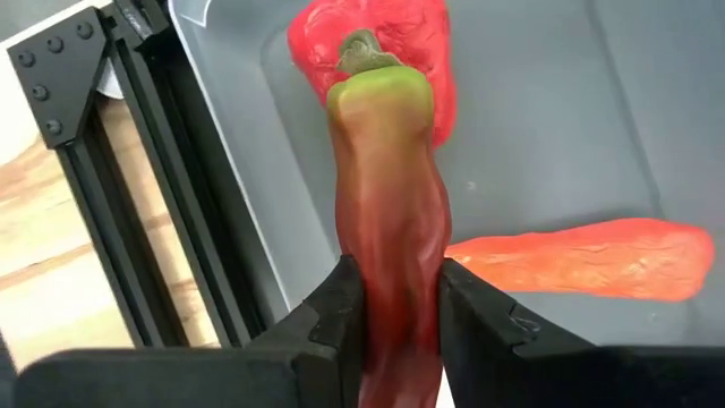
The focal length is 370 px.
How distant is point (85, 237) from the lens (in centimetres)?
23.9

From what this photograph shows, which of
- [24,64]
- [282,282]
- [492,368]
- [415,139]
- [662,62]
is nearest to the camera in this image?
[492,368]

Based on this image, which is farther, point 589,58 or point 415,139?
point 589,58

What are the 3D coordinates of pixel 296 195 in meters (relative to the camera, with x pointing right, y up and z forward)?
(-0.040, 0.007, 0.210)

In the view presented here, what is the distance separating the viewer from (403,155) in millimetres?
93

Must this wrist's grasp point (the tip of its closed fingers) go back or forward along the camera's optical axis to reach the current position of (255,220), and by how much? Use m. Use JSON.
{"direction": "forward", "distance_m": 0.043}

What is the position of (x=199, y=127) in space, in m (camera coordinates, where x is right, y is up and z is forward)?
(-0.101, 0.049, 0.222)

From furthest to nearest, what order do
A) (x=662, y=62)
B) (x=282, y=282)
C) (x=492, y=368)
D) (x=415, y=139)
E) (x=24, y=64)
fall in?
(x=24, y=64) > (x=662, y=62) > (x=282, y=282) > (x=415, y=139) > (x=492, y=368)

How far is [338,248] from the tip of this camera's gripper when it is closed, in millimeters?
112

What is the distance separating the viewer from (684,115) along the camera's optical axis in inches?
7.19

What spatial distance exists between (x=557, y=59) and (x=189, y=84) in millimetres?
208

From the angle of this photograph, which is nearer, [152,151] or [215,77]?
[215,77]

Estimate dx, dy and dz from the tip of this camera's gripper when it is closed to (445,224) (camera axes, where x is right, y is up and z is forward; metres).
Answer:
(0.011, 0.014, -0.013)

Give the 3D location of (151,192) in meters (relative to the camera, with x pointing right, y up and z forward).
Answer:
(-0.137, 0.010, 0.232)

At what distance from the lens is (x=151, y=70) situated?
0.679ft

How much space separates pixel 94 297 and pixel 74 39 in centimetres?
16.1

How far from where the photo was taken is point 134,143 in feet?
0.756

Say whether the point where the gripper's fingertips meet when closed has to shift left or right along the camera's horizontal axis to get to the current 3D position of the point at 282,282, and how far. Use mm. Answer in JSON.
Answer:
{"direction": "left", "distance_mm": 45}

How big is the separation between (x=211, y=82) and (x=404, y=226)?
4.66 inches

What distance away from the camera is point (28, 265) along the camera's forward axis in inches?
9.86

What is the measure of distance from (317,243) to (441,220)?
0.423ft

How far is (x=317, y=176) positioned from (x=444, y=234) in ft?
0.428

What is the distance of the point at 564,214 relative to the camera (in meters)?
0.196

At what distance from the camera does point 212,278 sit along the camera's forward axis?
21.7 centimetres

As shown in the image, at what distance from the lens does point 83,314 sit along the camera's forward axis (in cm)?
24.7

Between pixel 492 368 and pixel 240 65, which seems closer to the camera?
pixel 492 368

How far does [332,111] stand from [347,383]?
0.065 meters
